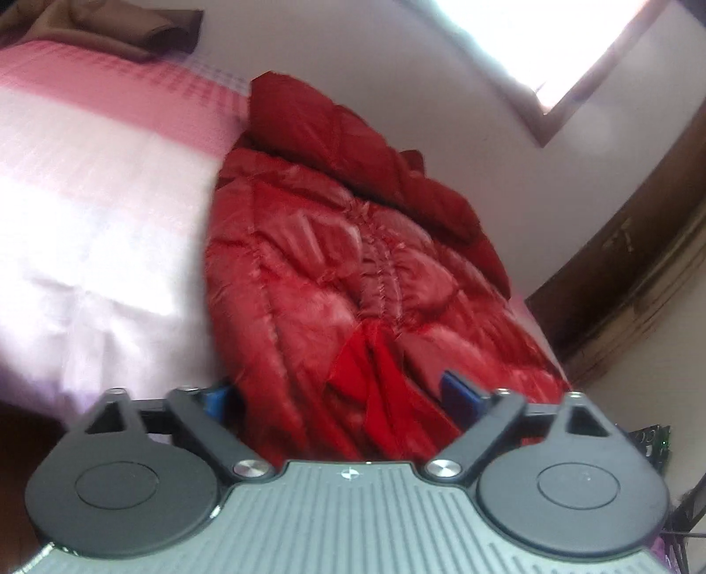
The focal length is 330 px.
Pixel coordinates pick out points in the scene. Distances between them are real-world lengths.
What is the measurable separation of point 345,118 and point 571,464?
42.2 cm

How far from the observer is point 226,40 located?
1.543 ft

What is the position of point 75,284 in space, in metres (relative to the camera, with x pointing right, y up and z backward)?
(-0.137, 0.008, -0.122)

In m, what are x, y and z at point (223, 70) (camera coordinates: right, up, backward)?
(-0.258, 0.467, -0.516)

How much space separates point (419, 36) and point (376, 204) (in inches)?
19.45

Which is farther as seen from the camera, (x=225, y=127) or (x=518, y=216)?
(x=518, y=216)

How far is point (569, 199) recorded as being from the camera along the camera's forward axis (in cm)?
80.1

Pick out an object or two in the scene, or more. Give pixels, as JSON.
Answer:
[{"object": "bed", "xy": [88, 212]}, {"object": "shiny red puffer jacket", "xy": [353, 282]}, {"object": "brown folded cloth", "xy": [110, 31]}]

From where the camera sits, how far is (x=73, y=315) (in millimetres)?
114

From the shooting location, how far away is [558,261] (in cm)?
94.8

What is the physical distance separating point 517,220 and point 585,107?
40.8 cm

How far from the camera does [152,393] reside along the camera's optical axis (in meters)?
0.124

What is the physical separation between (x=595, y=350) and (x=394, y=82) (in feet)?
4.177

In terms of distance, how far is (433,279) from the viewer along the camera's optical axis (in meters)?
0.256

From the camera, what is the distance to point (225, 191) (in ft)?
0.707

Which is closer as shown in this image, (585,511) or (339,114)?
(585,511)

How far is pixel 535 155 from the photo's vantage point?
2.364 ft

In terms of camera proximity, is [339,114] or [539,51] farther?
[539,51]
